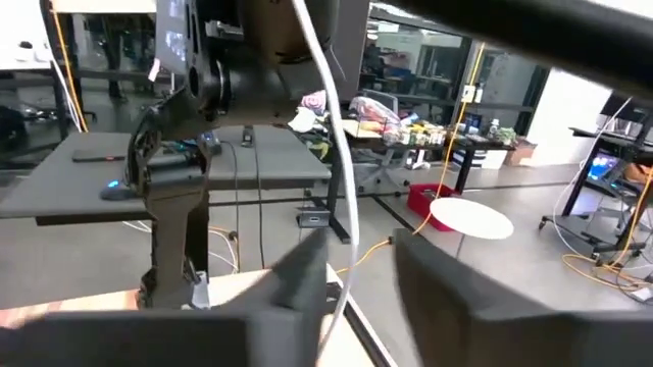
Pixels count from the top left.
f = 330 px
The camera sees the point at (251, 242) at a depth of 237 cm.
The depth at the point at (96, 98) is 289 cm.
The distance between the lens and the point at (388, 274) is 224 cm.
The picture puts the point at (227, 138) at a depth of 111 cm.
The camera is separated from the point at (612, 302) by 228 cm.
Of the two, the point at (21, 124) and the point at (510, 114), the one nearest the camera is the point at (21, 124).
